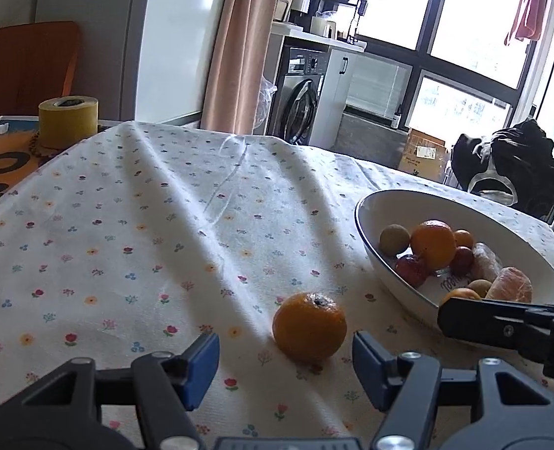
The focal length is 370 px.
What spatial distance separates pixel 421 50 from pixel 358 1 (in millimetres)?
596

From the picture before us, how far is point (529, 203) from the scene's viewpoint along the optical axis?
3.350 ft

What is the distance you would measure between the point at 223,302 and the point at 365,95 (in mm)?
2862

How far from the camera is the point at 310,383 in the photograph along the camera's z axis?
17.6 centimetres

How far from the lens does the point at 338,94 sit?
248.7 centimetres

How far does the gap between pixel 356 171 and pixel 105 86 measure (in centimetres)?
75.7

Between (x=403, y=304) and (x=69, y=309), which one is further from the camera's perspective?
(x=403, y=304)

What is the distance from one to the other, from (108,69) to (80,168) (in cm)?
68.6

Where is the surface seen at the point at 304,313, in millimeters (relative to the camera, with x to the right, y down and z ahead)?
(14, 45, 184)

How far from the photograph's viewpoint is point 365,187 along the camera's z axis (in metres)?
0.44

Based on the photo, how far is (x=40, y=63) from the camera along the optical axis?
790mm

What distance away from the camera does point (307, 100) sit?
6.314 feet

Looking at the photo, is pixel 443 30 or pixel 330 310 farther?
pixel 443 30

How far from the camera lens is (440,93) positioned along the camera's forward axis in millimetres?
2513

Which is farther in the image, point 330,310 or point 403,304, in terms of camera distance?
point 403,304

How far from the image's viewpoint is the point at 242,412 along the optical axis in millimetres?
156

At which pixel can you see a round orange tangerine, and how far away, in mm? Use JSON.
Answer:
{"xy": [309, 327], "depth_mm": 182}

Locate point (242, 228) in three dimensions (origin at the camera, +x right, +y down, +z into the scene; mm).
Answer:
(-28, 3, 297)

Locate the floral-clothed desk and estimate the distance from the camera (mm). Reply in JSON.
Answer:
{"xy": [119, 228], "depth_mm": 262}
